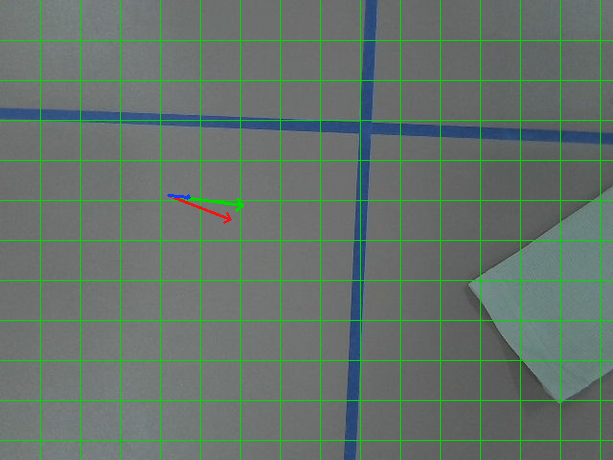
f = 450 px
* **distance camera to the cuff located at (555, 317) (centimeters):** 36.8
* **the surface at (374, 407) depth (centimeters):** 37.3
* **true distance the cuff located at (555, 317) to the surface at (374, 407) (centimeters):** 16.7
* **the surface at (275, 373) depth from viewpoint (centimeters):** 37.7
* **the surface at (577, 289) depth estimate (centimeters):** 36.8
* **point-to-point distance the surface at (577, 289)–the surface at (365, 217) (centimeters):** 18.5
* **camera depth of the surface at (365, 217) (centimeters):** 37.6
